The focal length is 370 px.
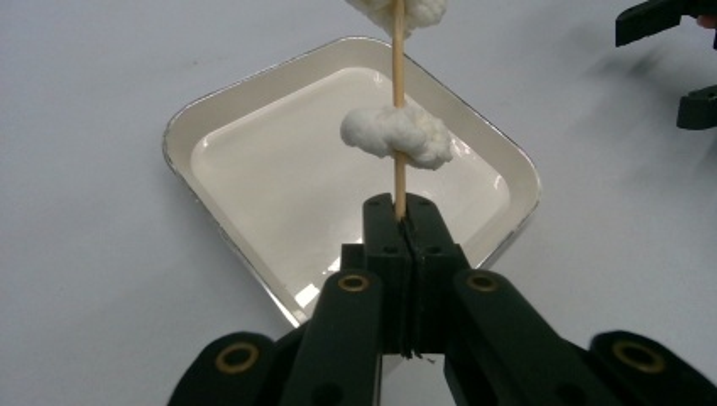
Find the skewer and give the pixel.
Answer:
(398, 102)

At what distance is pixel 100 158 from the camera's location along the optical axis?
0.584 feet

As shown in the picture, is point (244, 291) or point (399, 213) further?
point (244, 291)

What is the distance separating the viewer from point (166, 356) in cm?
14.0

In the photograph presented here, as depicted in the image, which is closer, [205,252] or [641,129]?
[205,252]

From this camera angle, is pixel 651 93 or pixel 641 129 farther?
pixel 651 93

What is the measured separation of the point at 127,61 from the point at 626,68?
0.36 m

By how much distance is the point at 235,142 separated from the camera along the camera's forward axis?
0.634 ft

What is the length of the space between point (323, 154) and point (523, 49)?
0.20m

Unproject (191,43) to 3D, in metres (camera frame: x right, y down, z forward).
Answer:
(-0.105, -0.101, 0.229)

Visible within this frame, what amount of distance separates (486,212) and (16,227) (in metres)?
0.22

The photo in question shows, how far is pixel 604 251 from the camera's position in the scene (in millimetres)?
199

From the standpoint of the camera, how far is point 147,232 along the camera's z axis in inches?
6.42

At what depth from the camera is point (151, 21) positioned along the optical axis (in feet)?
0.76

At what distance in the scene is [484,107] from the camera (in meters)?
0.24

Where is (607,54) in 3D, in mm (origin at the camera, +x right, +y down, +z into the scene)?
(207, -124, 303)

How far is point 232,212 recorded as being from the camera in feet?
0.57

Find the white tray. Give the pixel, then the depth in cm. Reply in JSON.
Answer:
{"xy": [254, 109], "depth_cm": 20.4}

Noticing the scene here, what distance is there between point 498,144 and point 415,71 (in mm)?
67
